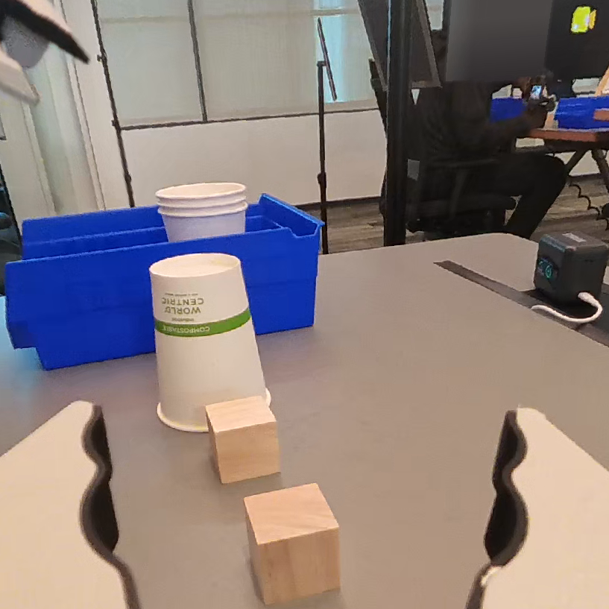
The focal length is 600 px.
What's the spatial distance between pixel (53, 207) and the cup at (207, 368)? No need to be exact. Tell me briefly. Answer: Approximately 4.8 m.
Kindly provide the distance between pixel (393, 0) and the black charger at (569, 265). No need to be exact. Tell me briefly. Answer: About 1.0 m.
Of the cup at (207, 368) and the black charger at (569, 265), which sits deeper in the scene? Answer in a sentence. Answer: I'd go with the black charger.
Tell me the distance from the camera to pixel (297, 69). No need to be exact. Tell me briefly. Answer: Close to 5.5 m.
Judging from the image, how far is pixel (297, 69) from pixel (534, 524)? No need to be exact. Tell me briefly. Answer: ~5.7 m
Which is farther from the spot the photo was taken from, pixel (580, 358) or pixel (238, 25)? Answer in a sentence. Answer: Pixel (238, 25) is further.
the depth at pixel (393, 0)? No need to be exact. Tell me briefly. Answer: Roughly 1.4 m from the viewpoint.
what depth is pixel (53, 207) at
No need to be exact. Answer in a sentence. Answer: The camera is 4.8 m from pixel (53, 207).
